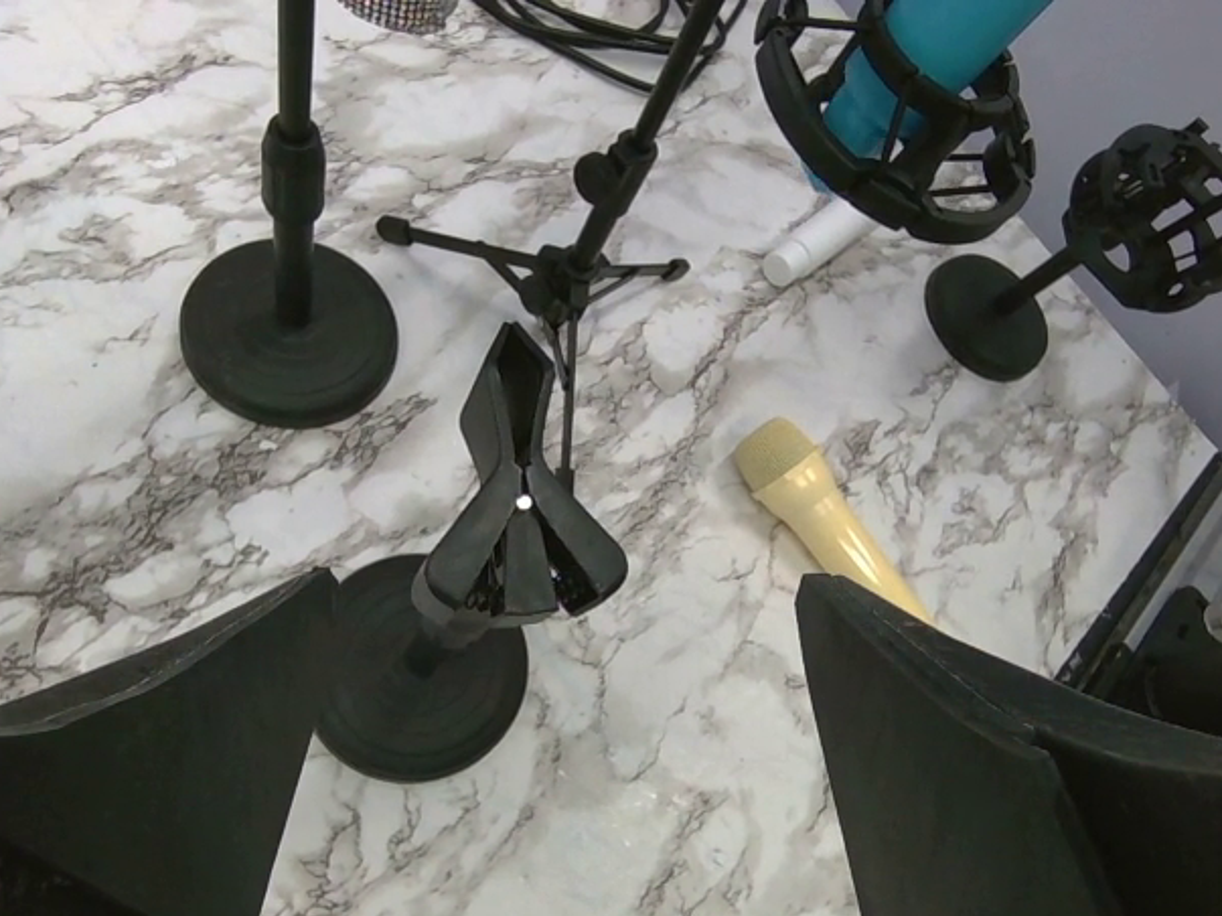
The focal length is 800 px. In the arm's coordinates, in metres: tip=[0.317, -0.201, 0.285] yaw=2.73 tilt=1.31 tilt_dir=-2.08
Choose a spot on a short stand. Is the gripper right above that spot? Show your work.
Short stand: pixel (288, 335)
Going straight down, the gripper lands at: (415, 749)
Offset right in the image ~ -0.086 m
Offset up in the image ~ 0.202 m
Image right, in the arm's axes = (cos(yaw), sin(yaw)) = (cos(2.73), sin(2.73)) = (-0.916, 0.400)
Image up, in the arm's axes = (-sin(yaw), cos(yaw)) = (-0.400, -0.916)
Move = offset right * image right + offset up * image up = -0.086 * (-0.916, 0.400) + 0.202 * (-0.400, -0.916) = (-0.002, -0.219) m
Goal = tip + move = (0.317, -0.201) + (-0.002, -0.219) = (0.315, -0.420) m
Distance to move = sqrt((-0.002)**2 + (-0.219)**2) = 0.219 m
Lined up (within 0.02 m)? 0.219 >= 0.02, so no
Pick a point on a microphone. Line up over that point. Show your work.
Microphone: pixel (785, 467)
Going straight down, the gripper lands at: (415, 749)
Offset right in the image ~ 0.192 m
Offset up in the image ~ 0.160 m
Image right, in the arm's axes = (cos(yaw), sin(yaw)) = (cos(2.73), sin(2.73)) = (-0.916, 0.400)
Image up, in the arm's axes = (-sin(yaw), cos(yaw)) = (-0.400, -0.916)
Move = offset right * image right + offset up * image up = 0.192 * (-0.916, 0.400) + 0.160 * (-0.400, -0.916) = (-0.240, -0.070) m
Goal = tip + move = (0.317, -0.201) + (-0.240, -0.070) = (0.077, -0.271) m
Distance to move = sqrt((-0.240)**2 + (-0.070)**2) = 0.250 m
Lined up already (within 0.02 m)? 0.250 >= 0.02, so no
